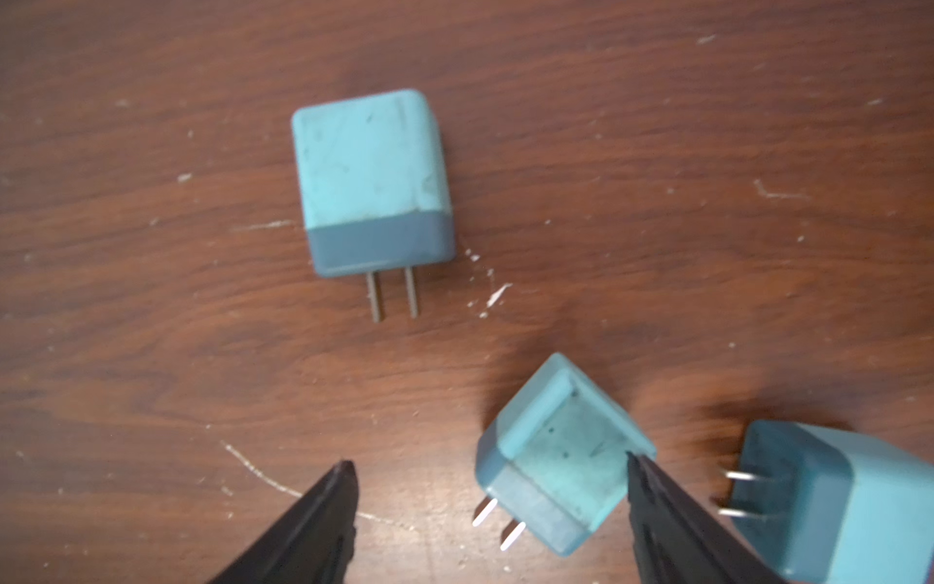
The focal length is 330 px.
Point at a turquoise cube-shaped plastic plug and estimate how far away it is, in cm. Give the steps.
Position in the image: (560, 454)
Opposite edges: (509, 514), (612, 400)
Span in the image = √((612 - 509)² + (514 - 400)²) = 154 px
Physical span ≈ 4.6 cm
Depth = focal length × physical span / span in the image = 330 × 4.6 / 154 = 9.9 cm
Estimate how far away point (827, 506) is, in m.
0.099
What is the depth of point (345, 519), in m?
0.084
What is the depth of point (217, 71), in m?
0.117
